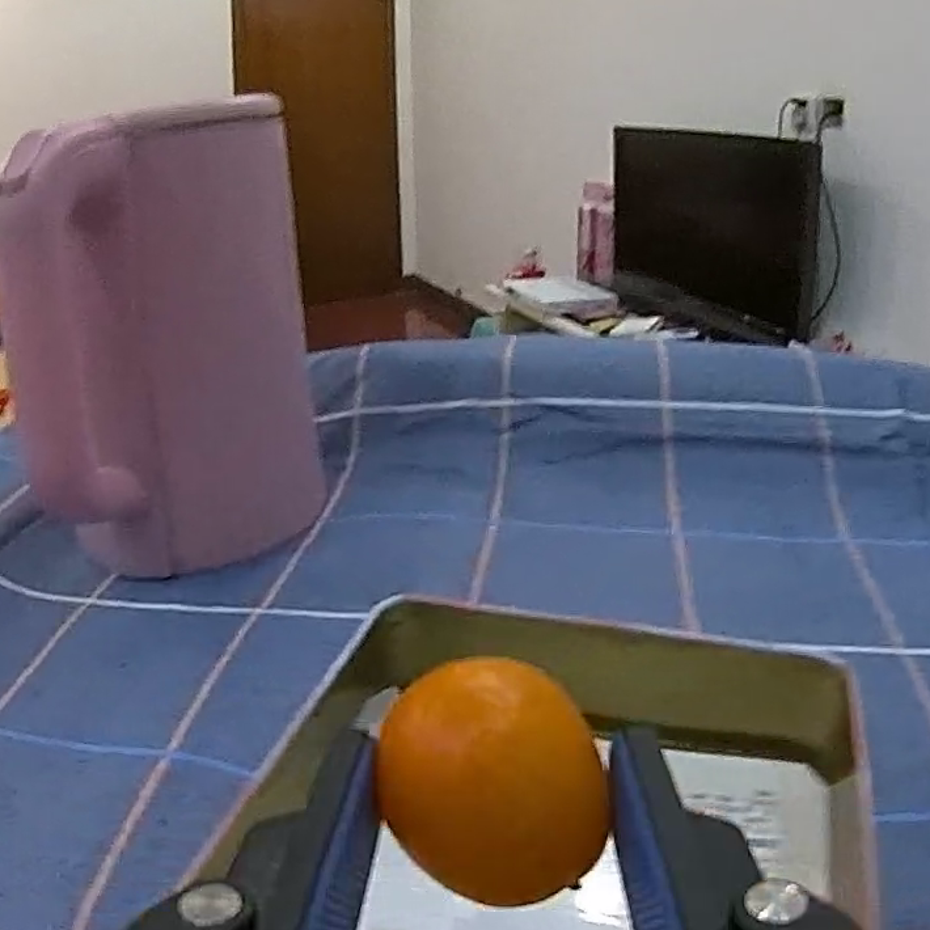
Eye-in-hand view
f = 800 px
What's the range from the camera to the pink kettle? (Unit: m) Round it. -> 0.29
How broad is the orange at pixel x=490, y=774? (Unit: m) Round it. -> 0.03
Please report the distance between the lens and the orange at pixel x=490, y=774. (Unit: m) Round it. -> 0.11
